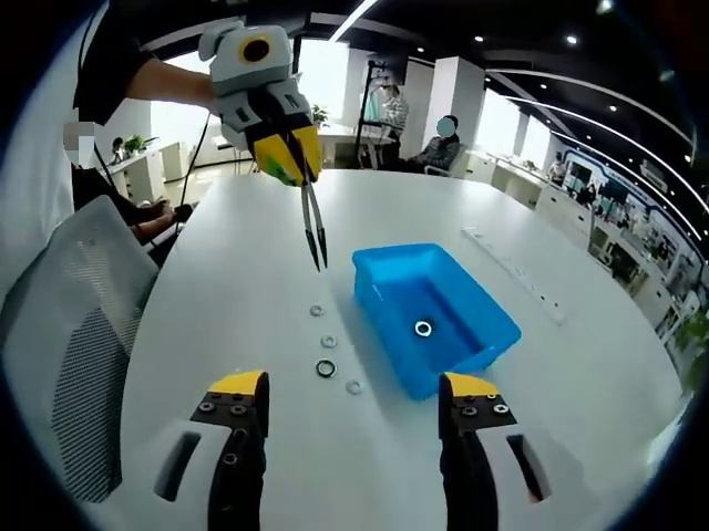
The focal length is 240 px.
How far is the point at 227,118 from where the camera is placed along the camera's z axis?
5.53 inches

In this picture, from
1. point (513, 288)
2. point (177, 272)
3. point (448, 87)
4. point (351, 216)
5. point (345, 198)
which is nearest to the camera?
point (177, 272)

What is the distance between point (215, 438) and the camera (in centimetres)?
6.9

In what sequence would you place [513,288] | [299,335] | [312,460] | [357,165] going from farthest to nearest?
[357,165]
[513,288]
[299,335]
[312,460]

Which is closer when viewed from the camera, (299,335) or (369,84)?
(299,335)

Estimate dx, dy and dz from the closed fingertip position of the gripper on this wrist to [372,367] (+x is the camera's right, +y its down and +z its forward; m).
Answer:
(0.012, 0.028, 0.078)

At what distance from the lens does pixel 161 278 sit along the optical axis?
0.254m

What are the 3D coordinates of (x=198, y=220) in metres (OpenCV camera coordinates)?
(-0.319, -0.103, 0.393)

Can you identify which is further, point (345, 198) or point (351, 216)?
point (345, 198)

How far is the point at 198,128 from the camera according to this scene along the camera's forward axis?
292.7 centimetres

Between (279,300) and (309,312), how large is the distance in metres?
0.040

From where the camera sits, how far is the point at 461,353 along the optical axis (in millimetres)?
220

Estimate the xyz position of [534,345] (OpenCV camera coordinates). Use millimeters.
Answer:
(234, 98, 229)

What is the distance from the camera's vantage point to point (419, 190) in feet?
2.171

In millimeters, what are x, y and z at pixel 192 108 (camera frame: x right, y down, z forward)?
(-2888, -2869, 2615)

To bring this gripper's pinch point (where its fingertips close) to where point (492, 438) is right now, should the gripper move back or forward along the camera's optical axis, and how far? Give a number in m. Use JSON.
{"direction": "back", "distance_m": 0.056}

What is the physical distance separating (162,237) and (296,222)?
549 millimetres

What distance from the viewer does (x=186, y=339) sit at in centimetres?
19.3

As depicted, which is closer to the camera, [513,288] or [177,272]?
[177,272]

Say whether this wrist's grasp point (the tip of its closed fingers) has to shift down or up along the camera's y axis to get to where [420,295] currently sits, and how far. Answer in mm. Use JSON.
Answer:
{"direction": "up", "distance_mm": 30}

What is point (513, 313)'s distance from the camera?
0.907ft

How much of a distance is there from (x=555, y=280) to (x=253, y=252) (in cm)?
57.9

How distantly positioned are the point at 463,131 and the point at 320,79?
2697 millimetres

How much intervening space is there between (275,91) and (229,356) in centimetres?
25.2

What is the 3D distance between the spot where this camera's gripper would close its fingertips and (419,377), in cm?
6.0

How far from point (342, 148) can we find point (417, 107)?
7.449ft

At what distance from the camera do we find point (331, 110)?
3366mm
